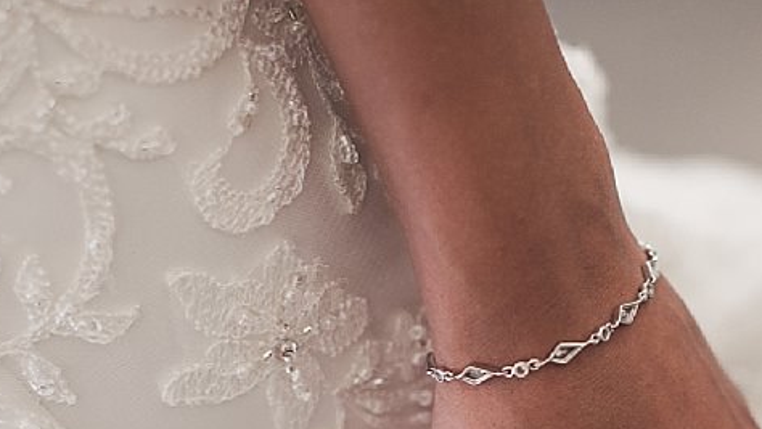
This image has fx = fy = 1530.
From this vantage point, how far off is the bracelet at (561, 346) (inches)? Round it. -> 14 in
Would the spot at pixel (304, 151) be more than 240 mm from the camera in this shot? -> yes
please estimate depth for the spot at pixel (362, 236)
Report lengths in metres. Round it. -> 0.37 m
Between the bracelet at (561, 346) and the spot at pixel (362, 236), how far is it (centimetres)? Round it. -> 6 cm
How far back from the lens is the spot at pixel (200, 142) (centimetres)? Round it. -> 35 cm
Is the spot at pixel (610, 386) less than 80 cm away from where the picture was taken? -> yes
